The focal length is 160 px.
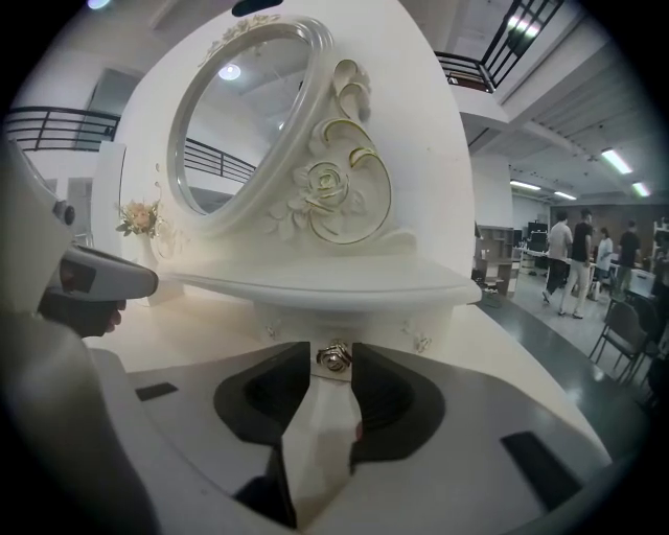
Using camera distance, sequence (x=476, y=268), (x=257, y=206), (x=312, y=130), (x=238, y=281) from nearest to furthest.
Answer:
(x=238, y=281) < (x=312, y=130) < (x=257, y=206) < (x=476, y=268)

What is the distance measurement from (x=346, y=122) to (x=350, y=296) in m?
0.225

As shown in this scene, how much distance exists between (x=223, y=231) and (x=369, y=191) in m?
0.258

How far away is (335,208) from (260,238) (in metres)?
0.137

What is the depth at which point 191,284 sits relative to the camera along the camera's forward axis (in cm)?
14.6

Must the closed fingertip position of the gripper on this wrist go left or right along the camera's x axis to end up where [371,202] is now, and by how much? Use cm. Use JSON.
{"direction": "right", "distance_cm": 5.3}

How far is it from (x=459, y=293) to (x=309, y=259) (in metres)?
0.187

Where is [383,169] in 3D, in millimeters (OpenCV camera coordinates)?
(60, -119, 176)

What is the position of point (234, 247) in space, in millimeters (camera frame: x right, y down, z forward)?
(-187, -32, 264)

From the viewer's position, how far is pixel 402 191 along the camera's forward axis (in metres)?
0.214

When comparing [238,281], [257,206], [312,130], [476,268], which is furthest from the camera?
[476,268]

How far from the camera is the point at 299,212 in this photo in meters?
0.220

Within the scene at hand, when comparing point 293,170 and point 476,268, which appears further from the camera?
point 476,268

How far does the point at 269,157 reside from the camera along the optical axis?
7.86 inches

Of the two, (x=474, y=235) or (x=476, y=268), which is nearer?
(x=474, y=235)

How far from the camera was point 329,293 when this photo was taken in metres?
0.102

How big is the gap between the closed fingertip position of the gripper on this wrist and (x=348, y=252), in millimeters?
129

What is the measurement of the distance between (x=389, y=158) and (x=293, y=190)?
15.6cm

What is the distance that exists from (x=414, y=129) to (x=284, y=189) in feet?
0.753

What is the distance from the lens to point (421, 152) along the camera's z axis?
19.6 cm

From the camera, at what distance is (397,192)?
0.215 m

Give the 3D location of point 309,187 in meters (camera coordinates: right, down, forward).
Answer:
(-0.034, -0.103, 0.199)

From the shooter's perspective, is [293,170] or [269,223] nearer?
[293,170]

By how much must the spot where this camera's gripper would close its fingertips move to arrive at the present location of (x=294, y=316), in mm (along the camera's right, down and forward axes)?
(-26, -11, 14)

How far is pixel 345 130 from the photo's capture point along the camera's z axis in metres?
0.177

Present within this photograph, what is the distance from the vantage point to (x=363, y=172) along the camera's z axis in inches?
7.35
